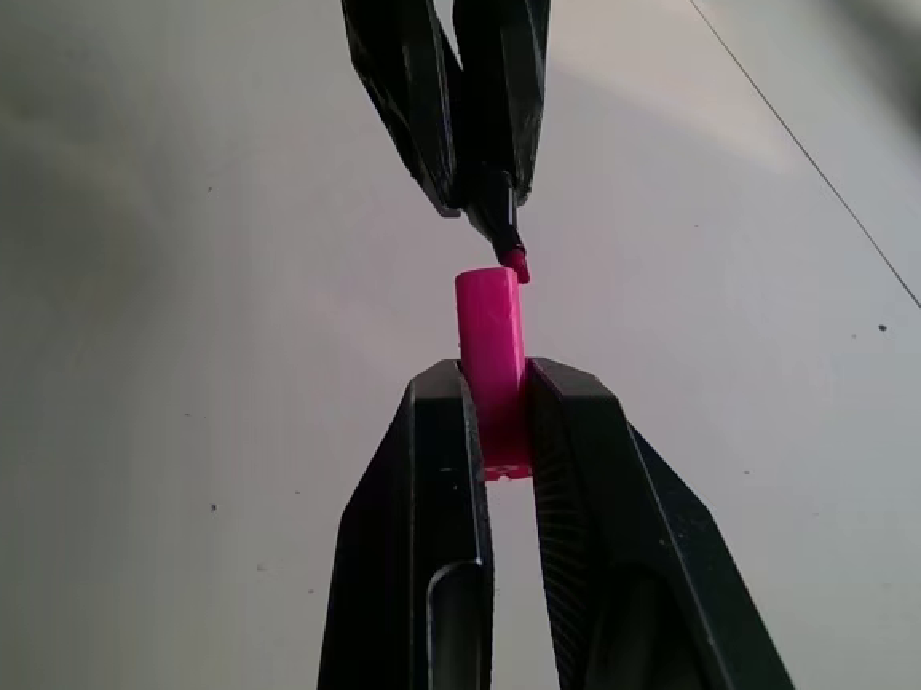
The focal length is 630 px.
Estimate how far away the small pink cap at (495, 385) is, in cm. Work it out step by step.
Real size ≈ 3.3 cm
Opposite edges: (485, 268), (503, 475)
Size in the image = √((503 - 485)² + (475 - 268)²) = 208 px
Depth = focal length × real size / size in the image = 630 × 3.3 / 208 = 10.0 cm
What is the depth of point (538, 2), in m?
0.12
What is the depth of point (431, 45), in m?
0.12
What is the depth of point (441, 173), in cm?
11.8
